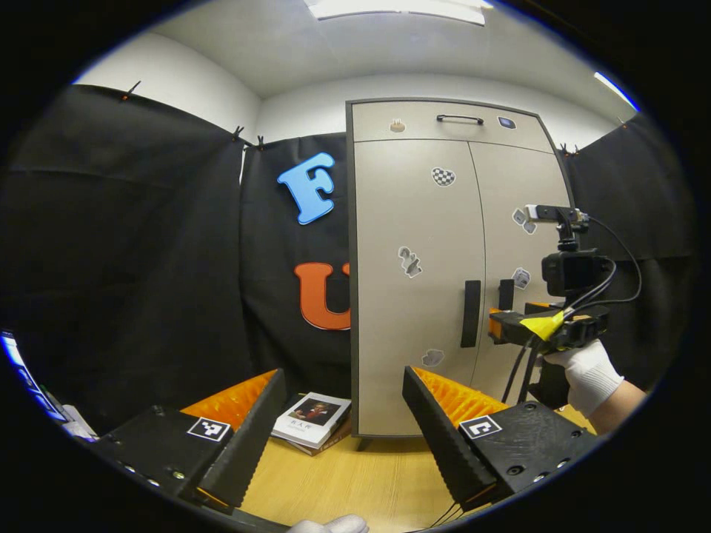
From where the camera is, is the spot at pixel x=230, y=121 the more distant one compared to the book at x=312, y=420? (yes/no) Yes
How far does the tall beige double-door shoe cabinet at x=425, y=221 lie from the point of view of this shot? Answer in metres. 0.422
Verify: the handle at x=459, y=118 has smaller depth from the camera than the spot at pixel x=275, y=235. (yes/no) Yes
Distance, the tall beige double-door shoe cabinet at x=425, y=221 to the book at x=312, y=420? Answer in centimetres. 64.3
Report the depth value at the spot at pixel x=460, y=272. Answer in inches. 16.4
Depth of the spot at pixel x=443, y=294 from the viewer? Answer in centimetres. 42.2
